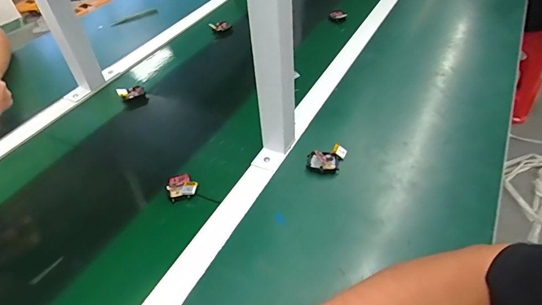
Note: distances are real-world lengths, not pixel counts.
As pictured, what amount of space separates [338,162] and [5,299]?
0.960 m

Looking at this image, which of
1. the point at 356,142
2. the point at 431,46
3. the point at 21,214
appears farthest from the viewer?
the point at 21,214

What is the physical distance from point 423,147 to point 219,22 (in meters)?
0.573

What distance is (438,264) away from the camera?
35.5 centimetres

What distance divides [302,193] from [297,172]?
0.139ft

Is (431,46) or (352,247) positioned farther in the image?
(431,46)

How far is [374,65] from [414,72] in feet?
0.245

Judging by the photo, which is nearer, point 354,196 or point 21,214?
point 354,196

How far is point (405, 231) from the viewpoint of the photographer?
0.472 m

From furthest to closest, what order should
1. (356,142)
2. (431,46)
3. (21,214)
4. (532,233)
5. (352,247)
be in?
1. (532,233)
2. (21,214)
3. (431,46)
4. (356,142)
5. (352,247)

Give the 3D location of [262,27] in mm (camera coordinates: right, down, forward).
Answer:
(-10, -148, 436)

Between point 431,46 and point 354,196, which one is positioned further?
point 431,46

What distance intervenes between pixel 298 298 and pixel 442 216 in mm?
227

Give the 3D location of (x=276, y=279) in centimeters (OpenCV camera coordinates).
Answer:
(0.6, 14.9, 43.1)

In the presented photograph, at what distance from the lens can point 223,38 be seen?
2.855 feet

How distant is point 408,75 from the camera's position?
68.8 cm

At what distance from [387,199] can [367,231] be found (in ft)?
0.221

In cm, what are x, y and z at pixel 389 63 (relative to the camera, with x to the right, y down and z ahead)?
(23.2, -17.5, 71.8)

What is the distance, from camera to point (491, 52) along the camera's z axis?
0.762 meters

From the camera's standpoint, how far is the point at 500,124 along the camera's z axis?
1.903ft

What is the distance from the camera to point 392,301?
34.0 centimetres

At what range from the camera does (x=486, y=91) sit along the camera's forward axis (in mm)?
648

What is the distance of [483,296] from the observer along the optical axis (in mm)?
336
